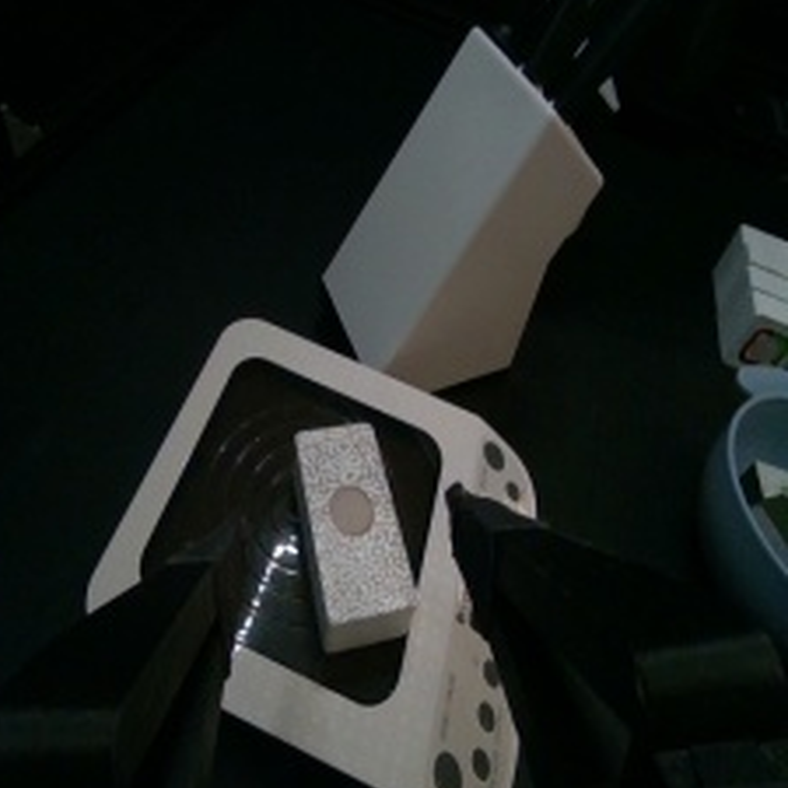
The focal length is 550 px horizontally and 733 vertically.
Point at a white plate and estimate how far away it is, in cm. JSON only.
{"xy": [215, 439], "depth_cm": 25.3}
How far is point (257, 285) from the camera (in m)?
0.401
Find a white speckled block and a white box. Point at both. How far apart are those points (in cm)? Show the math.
White speckled block: at (358, 537), depth ≈ 21.9 cm
White box: at (471, 208), depth ≈ 29.9 cm
Gap in the image plane ≈ 14.0 cm
Depth gap = 29.9 - 21.9 = 8.0 cm
Distance = √(gap in the image plane² + depth gap²) = √(14.0² + 8.0²) = 16.1 cm
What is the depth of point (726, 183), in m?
0.559
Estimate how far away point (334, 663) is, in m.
0.219
